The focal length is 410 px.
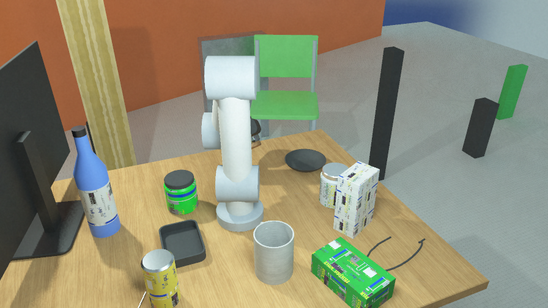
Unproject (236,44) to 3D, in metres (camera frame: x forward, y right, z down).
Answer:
(2.812, -0.258, -0.750)

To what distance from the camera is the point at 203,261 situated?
0.993 metres

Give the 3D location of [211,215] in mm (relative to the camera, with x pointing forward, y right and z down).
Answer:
(1143, -175, 172)

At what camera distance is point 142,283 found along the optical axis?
93.4cm

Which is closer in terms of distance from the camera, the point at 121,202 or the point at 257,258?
the point at 257,258

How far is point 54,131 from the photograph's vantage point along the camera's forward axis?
1188 millimetres

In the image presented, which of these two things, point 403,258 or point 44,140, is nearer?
point 403,258

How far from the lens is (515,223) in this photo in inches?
92.35

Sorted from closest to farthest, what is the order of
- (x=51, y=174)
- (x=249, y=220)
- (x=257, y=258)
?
1. (x=257, y=258)
2. (x=249, y=220)
3. (x=51, y=174)

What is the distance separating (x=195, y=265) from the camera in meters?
0.981

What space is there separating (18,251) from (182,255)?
0.406m

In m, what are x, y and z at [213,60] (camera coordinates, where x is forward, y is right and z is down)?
(0.888, -0.132, -0.202)

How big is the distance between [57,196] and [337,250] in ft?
2.778

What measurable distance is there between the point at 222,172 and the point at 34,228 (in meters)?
0.527

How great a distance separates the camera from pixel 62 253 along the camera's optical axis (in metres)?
1.009

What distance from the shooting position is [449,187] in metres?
2.653

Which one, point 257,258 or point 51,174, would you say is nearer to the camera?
point 257,258

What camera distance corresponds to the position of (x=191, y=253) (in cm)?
101.0

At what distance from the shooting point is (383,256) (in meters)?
1.003

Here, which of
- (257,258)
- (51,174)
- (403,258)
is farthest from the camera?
(51,174)

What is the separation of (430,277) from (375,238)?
6.48 inches

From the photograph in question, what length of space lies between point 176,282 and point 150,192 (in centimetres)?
44.3

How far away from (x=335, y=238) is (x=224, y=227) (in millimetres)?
292
